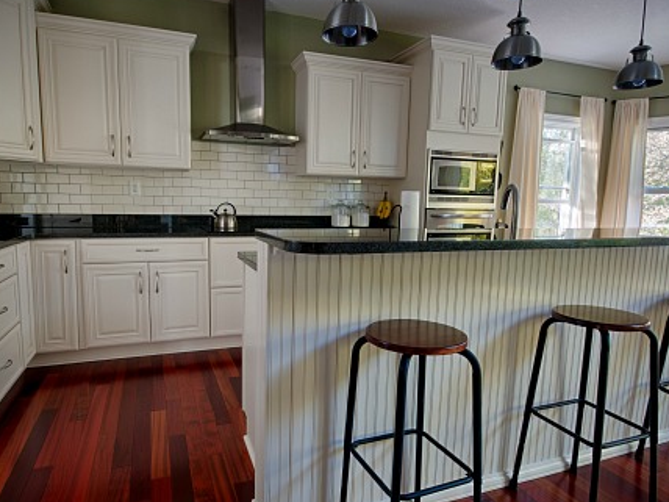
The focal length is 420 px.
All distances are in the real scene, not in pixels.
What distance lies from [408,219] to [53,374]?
2.57m

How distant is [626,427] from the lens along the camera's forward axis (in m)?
2.22

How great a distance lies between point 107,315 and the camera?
9.56 ft

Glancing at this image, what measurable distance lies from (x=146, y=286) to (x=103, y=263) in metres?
0.33

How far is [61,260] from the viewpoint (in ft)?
9.06

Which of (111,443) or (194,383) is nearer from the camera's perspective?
(111,443)

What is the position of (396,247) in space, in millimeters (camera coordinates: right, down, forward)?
(179, -9, 1275)

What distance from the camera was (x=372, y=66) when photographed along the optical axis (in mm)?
3709

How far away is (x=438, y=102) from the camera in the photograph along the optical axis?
12.0 feet

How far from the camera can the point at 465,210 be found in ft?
12.9

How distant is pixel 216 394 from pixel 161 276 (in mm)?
1021

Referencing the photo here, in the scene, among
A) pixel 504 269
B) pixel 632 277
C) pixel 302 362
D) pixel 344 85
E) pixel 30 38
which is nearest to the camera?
pixel 302 362

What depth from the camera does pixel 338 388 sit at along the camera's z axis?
5.02 ft

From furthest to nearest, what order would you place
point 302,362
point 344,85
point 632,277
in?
point 344,85 → point 632,277 → point 302,362

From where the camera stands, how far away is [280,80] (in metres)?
3.77

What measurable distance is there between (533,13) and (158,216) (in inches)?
143

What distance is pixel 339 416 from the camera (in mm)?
1546

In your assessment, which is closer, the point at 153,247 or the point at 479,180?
the point at 153,247

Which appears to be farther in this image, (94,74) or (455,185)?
(455,185)

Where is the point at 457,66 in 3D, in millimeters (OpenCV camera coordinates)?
(1026, -1568, 3672)

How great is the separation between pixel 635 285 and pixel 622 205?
3751 mm

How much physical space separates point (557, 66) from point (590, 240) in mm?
4312

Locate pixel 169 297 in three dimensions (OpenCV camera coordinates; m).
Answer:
(-1.25, 0.35, 3.07)
